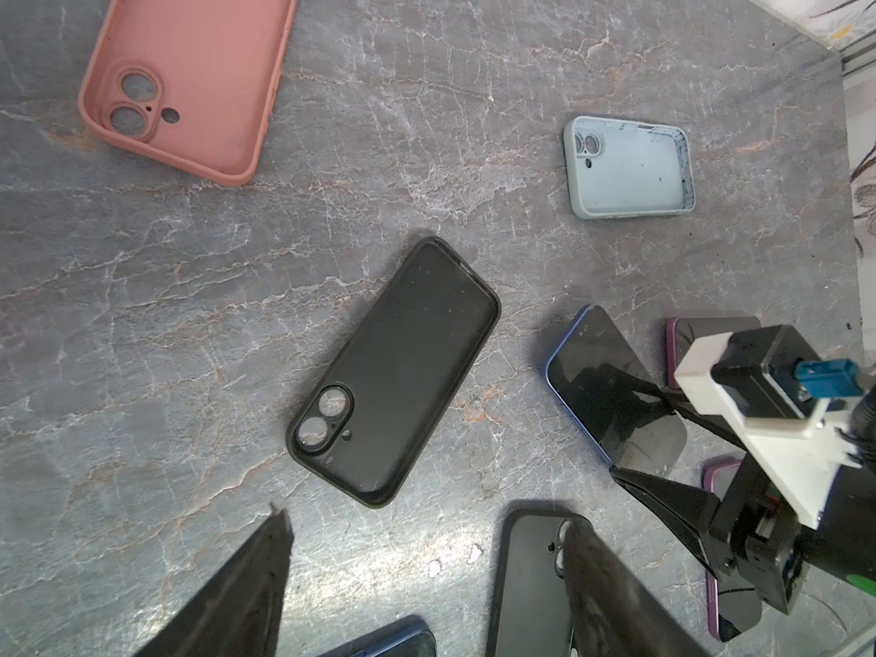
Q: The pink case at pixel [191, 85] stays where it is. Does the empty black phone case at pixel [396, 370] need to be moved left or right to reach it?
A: left
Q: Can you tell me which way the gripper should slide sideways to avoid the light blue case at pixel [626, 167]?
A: left
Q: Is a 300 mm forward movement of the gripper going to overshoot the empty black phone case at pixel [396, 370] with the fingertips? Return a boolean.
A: true
